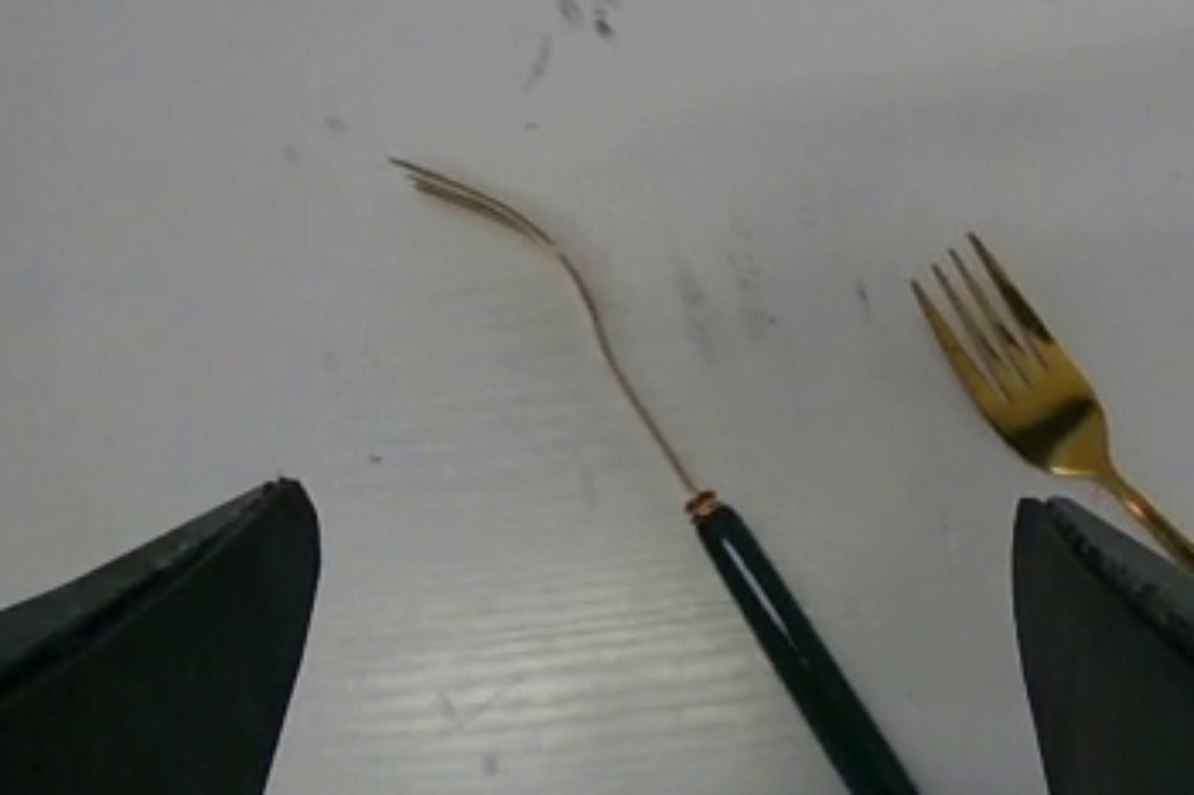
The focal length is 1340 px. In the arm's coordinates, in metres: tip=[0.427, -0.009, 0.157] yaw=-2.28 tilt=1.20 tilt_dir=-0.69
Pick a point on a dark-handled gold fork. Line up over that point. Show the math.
Dark-handled gold fork: at (796, 660)
Spot straight below the gripper: (718, 655)
Error right in the image ≈ 0.017 m
Error up in the image ≈ -0.001 m
Image right, in the arm's axes = (cos(yaw), sin(yaw)) = (cos(-2.28), sin(-2.28)) = (-0.651, -0.759)
Image up, in the arm's axes = (-sin(yaw), cos(yaw)) = (0.759, -0.651)
Move = error right × image right + error up × image up = 0.017 × (-0.651, -0.759) + (-0.001) × (0.759, -0.651) = (-0.012, -0.012) m
Goal = tip + move = (0.427, -0.009) + (-0.012, -0.012) = (0.415, -0.021) m
Length of the move = √((-0.012)² + (-0.012)²) = 0.017 m
Lined up before moving (within 0.02 m)? 0.017 < 0.02, so yes
